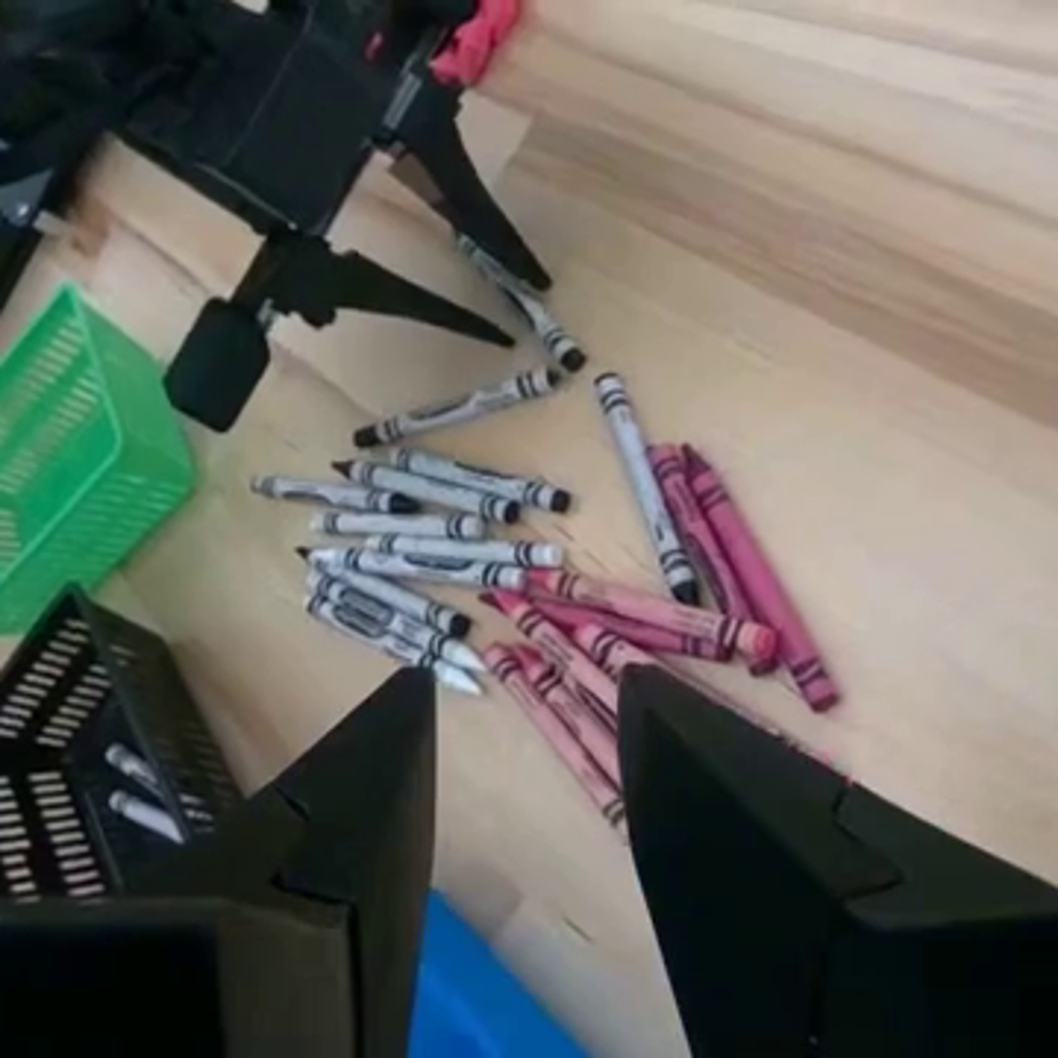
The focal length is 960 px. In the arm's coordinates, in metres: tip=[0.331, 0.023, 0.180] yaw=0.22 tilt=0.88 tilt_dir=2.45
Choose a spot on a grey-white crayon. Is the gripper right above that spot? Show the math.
Grey-white crayon: pixel (612, 395)
Where the gripper would land: (905, 771)
Offset right in the image ≈ -0.074 m
Offset up in the image ≈ 0.126 m
Image right, in the arm's axes = (cos(yaw), sin(yaw)) = (cos(0.22), sin(0.22)) = (0.976, 0.218)
Image up, in the arm's axes = (-sin(yaw), cos(yaw)) = (-0.218, 0.976)
Move = offset right * image right + offset up * image up = -0.074 * (0.976, 0.218) + 0.126 * (-0.218, 0.976) = (-0.100, 0.107) m
Target = tip + move = (0.331, 0.023) + (-0.100, 0.107) = (0.231, 0.130) m
Distance to move = sqrt((-0.100)^2 + 0.107^2) = 0.146 m
Lined up (within 0.02 m)? 0.146 >= 0.02, so no
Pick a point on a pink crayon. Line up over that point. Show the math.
Pink crayon: pixel (709, 627)
Where the gripper would land: (905, 771)
Offset right in the image ≈ -0.045 m
Offset up in the image ≈ 0.042 m
Image right, in the arm's axes = (cos(yaw), sin(yaw)) = (cos(0.22), sin(0.22)) = (0.976, 0.218)
Image up, in the arm's axes = (-sin(yaw), cos(yaw)) = (-0.218, 0.976)
Move = offset right * image right + offset up * image up = -0.045 * (0.976, 0.218) + 0.042 * (-0.218, 0.976) = (-0.053, 0.031) m
Target = tip + move = (0.331, 0.023) + (-0.053, 0.031) = (0.278, 0.054) m
Distance to move = sqrt((-0.053)^2 + 0.031^2) = 0.061 m
Lined up before moving (within 0.02 m)? 0.061 >= 0.02, so no
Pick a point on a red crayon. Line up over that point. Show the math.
Red crayon: pixel (762, 586)
Where the gripper would land: (905, 771)
Offset right in the image ≈ -0.031 m
Offset up in the image ≈ 0.054 m
Image right, in the arm's axes = (cos(yaw), sin(yaw)) = (cos(0.22), sin(0.22)) = (0.976, 0.218)
Image up, in the arm's axes = (-sin(yaw), cos(yaw)) = (-0.218, 0.976)
Move = offset right * image right + offset up * image up = -0.031 * (0.976, 0.218) + 0.054 * (-0.218, 0.976) = (-0.042, 0.046) m
Target = tip + move = (0.331, 0.023) + (-0.042, 0.046) = (0.289, 0.069) m
Distance to move = sqrt((-0.042)^2 + 0.046^2) = 0.062 m
Lined up before moving (within 0.02 m)? 0.062 >= 0.02, so no
